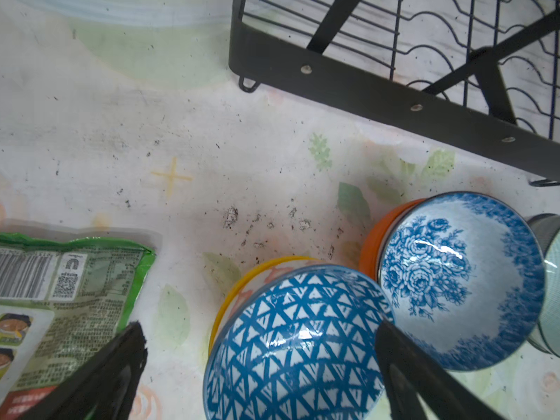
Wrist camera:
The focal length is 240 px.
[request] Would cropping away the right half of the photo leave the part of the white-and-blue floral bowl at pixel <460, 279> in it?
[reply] no
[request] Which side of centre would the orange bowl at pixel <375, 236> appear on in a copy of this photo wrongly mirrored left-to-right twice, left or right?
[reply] right
